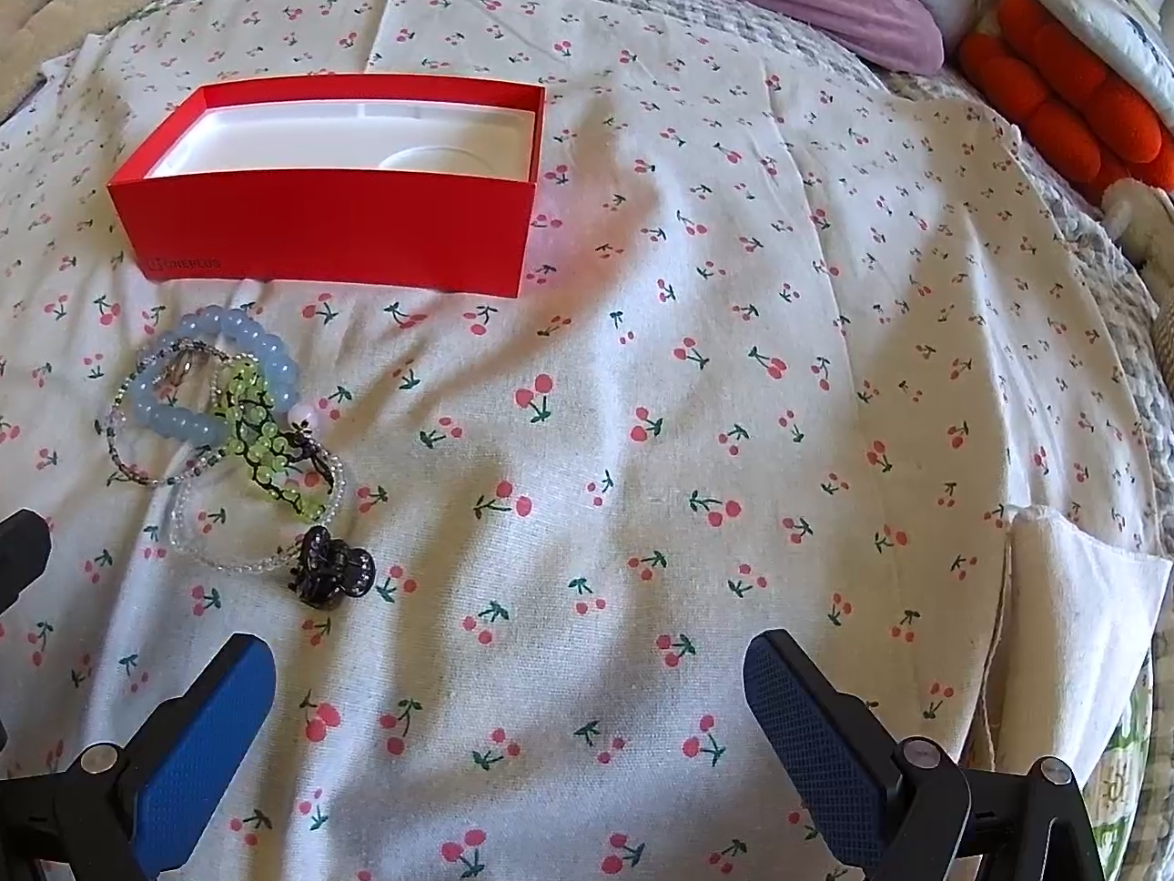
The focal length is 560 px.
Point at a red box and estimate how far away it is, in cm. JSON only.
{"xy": [218, 212], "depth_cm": 18.2}
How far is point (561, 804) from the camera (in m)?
0.140
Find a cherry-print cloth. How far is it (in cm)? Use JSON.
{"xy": [790, 356], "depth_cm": 22.2}
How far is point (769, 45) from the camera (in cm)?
33.1
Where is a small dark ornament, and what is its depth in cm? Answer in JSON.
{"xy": [329, 569], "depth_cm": 16.0}
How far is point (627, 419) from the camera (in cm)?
20.2
